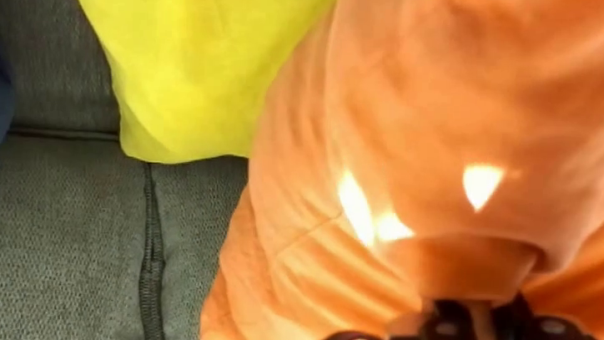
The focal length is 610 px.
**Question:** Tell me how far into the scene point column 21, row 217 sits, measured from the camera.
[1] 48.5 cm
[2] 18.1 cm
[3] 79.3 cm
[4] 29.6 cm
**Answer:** [1]

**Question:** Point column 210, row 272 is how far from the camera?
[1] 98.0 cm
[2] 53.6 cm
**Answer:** [2]

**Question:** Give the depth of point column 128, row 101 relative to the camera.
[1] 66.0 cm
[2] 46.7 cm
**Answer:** [2]

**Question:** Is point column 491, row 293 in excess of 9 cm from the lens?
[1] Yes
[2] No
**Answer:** [1]

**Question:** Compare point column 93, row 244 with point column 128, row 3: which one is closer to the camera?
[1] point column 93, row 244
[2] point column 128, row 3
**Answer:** [2]

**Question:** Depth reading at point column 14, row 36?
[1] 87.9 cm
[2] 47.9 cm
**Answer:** [2]

